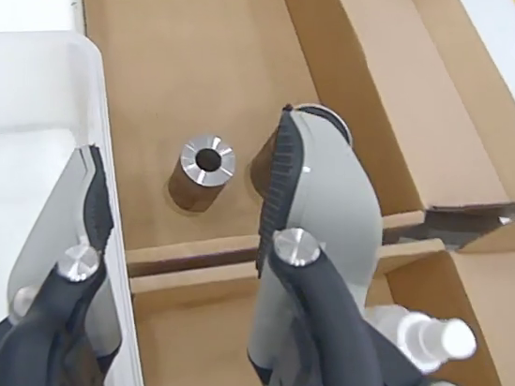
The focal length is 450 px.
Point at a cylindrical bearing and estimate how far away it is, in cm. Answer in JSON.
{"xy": [205, 165], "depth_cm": 31.5}
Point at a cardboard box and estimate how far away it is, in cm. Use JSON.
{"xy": [226, 10], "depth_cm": 43.3}
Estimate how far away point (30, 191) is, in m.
0.32
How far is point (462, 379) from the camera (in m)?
0.29
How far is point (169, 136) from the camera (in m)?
0.36
